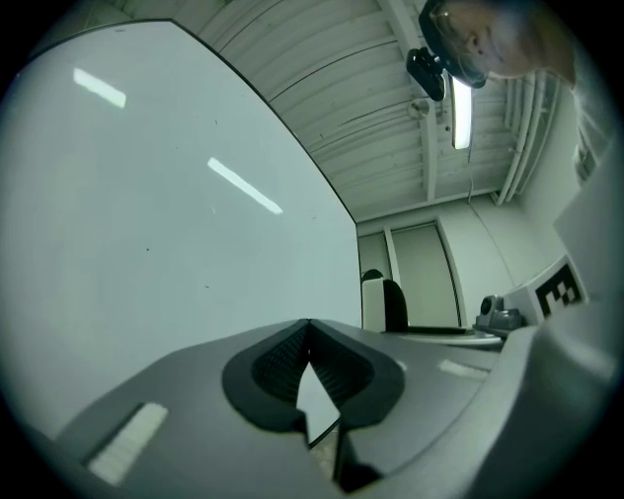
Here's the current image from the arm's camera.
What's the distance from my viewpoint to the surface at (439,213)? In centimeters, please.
157.9 centimeters.

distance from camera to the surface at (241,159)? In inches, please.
It's about 8.7 inches away.

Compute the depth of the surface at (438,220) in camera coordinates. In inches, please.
Approximately 61.8 inches.

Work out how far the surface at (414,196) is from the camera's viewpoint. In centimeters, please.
It's about 169.9 centimeters away.

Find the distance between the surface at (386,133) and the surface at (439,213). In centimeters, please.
They're about 123.1 centimeters apart.

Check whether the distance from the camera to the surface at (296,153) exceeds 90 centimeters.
no

